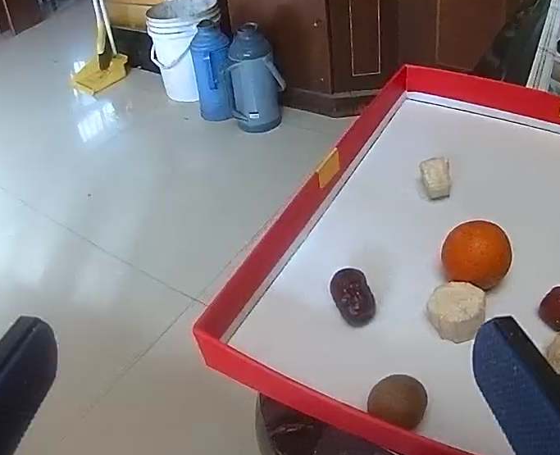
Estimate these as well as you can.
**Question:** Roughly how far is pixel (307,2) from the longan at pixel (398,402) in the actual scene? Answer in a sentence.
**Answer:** The Euclidean distance from pixel (307,2) to the longan at pixel (398,402) measures 61.1 inches.

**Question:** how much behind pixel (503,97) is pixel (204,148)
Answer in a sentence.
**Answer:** The additional distance from the camera to pixel (204,148), beyond pixel (503,97), is 54.2 inches.

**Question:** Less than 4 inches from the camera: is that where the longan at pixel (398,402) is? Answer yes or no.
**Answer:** No

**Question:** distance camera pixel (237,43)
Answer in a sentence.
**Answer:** Pixel (237,43) has a depth from the camera of 62.2 inches.

